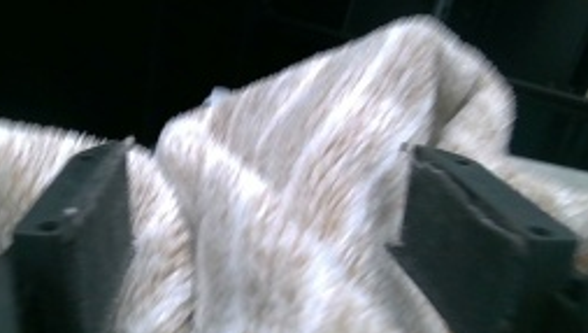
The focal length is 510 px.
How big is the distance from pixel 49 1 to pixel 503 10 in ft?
4.651

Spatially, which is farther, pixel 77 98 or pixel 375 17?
pixel 375 17

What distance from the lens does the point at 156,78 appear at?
139.7 centimetres

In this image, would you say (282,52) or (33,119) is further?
(282,52)

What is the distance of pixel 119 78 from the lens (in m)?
1.304

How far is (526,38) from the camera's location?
162.3cm

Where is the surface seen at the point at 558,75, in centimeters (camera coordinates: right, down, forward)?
(70.5, -24.5, 146.4)

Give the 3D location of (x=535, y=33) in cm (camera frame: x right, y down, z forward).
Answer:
(69.9, -38.9, 158.1)

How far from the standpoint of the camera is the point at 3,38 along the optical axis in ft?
3.299

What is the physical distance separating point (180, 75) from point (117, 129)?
9.81 inches

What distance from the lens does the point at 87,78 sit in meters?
1.222

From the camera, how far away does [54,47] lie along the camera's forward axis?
1114mm

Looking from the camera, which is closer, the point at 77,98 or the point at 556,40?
the point at 77,98

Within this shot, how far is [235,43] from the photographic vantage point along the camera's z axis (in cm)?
148.6

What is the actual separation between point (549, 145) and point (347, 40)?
757 millimetres

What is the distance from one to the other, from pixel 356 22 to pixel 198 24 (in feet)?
1.490

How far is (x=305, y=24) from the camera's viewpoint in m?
1.440

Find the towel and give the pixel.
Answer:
[314,117]
